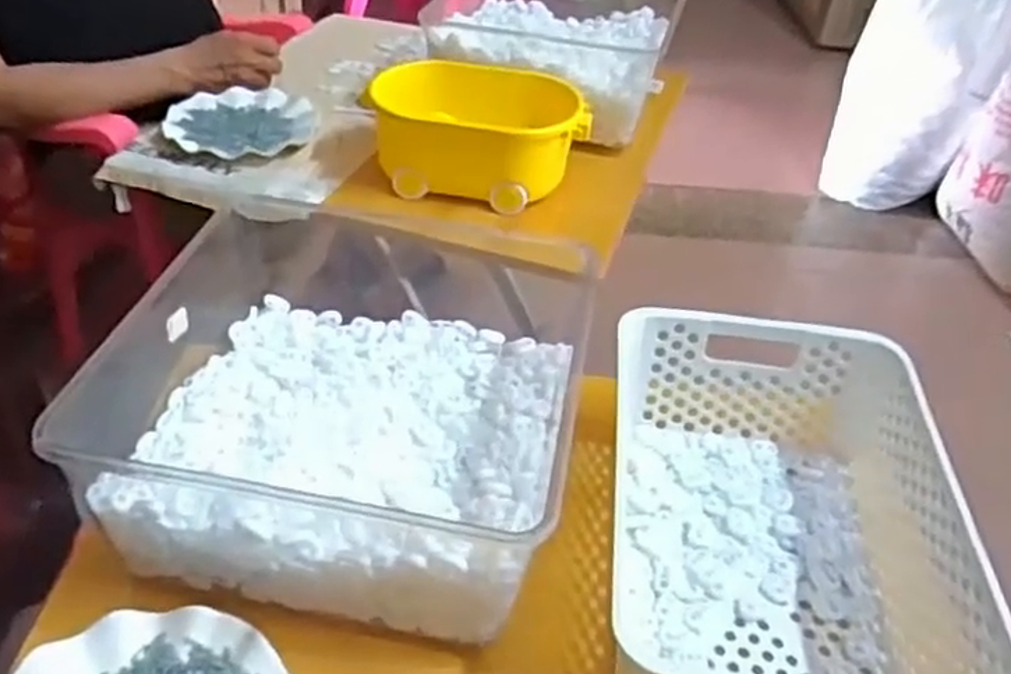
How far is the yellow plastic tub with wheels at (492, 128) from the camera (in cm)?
101.6
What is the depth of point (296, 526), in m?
0.576
